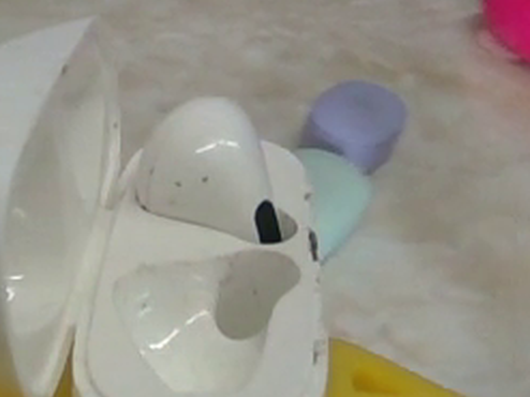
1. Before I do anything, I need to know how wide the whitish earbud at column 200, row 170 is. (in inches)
0.5 in
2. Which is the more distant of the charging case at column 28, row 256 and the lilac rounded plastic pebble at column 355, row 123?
the lilac rounded plastic pebble
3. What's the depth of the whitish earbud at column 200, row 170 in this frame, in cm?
8.1 cm
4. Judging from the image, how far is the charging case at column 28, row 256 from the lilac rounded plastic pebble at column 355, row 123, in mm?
346 mm
